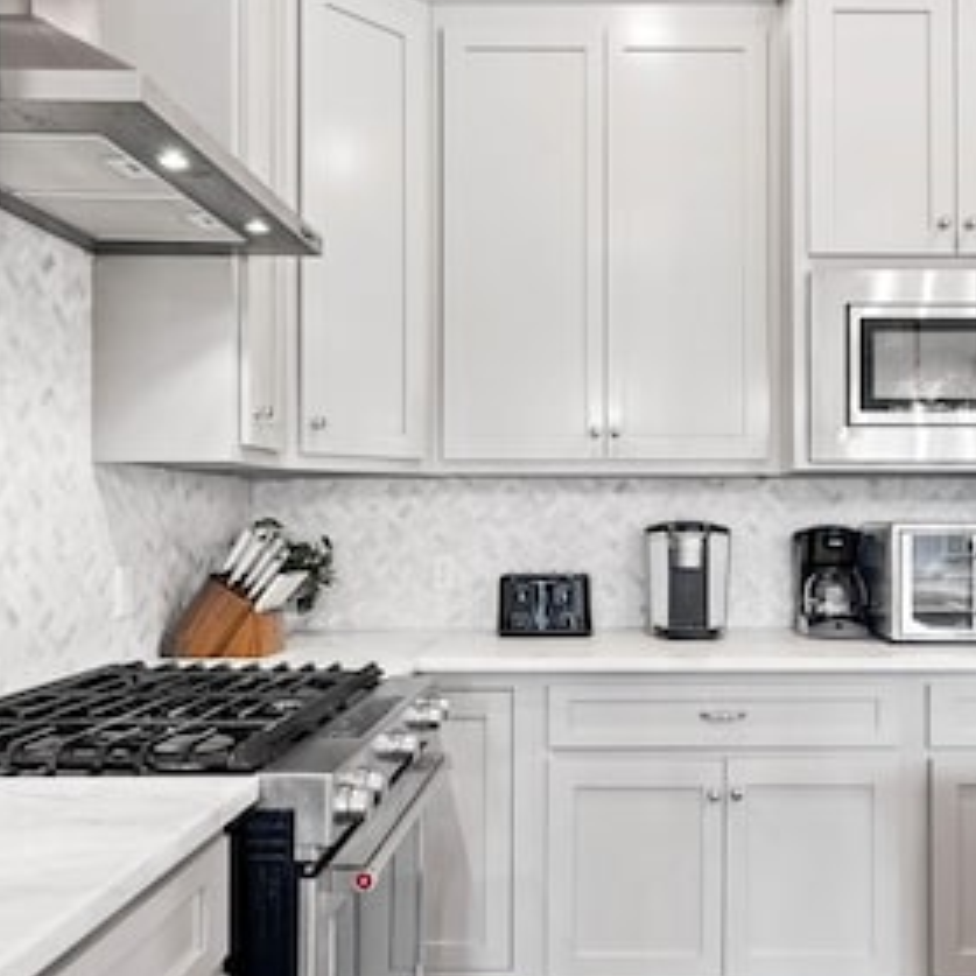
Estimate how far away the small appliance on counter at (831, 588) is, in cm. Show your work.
Edges: (830, 524), (832, 638)
Actual span ≈ 31.8 cm
Apparent span = √((832 − 830)² + (638 − 524)²) = 114 px
Focal length ≈ 1230 px
Depth = focal length × actual span / apparent span = 1230 × 31.8 / 114 = 343.1 cm
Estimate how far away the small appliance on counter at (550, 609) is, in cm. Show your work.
Edges: (496, 605), (592, 605)
Actual span ≈ 27.0 cm
Apparent span = 592 − 496 = 96 px
Depth = focal length × actual span / apparent span = 1230 × 27.0 / 96 = 345.9 cm
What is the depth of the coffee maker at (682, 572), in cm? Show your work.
Edges: (687, 520), (687, 640)
Actual span ≈ 32.7 cm
Apparent span = 640 − 520 = 120 px
Depth = focal length × actual span / apparent span = 1230 × 32.7 / 120 = 335.2 cm
